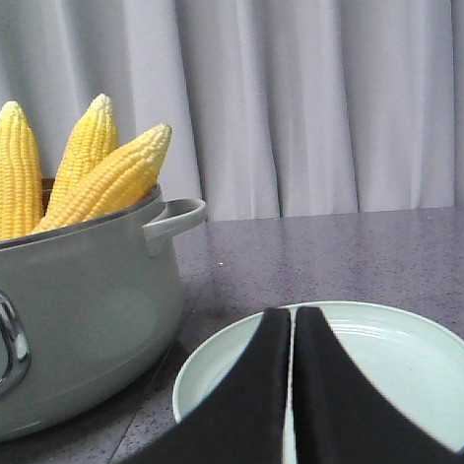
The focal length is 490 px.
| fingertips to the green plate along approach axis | 180 mm |
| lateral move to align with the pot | 132 mm to the left |
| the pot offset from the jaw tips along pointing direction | 157 mm |
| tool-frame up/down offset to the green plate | 148 mm down |
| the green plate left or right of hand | right |
